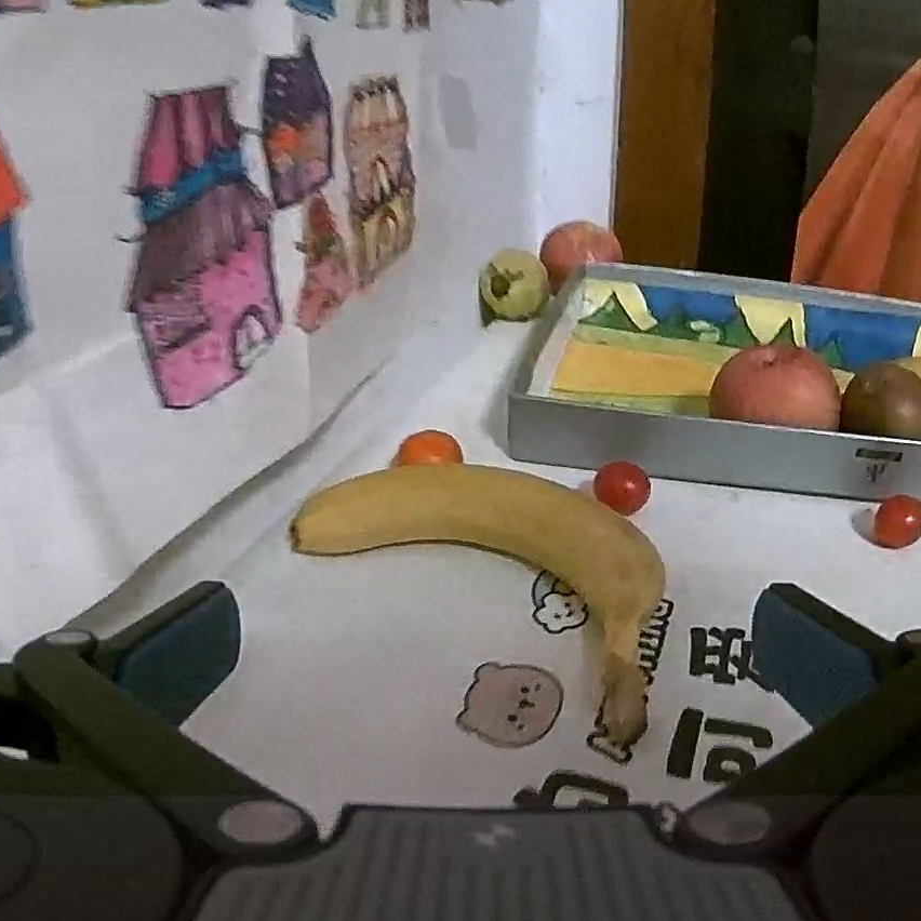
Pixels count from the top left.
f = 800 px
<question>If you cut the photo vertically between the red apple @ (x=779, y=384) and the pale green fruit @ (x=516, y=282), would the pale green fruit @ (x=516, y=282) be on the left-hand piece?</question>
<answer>yes</answer>
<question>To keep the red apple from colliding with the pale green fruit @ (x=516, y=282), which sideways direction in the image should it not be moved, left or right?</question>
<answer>left</answer>
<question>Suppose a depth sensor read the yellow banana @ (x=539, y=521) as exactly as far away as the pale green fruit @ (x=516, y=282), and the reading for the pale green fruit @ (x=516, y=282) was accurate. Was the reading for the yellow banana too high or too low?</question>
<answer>too high</answer>
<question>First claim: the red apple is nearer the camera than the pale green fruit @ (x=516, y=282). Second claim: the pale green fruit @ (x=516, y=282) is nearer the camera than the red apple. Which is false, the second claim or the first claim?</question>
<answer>the second claim</answer>
